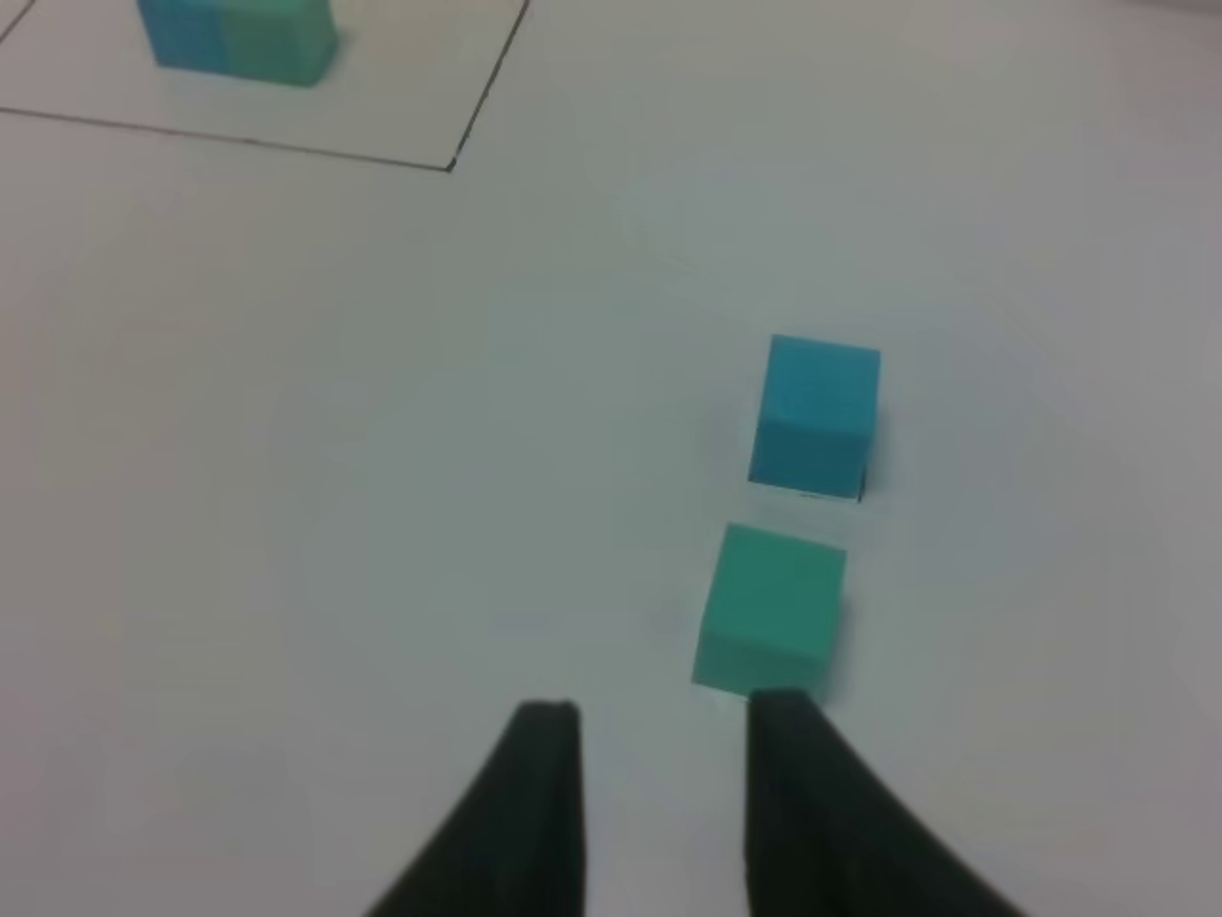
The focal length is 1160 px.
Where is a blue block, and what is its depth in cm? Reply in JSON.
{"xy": [821, 386], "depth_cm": 39.7}
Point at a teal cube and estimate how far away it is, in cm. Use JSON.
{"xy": [770, 625], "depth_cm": 34.4}
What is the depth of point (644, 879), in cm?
32.6
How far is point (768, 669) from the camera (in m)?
0.349
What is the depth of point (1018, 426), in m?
0.437
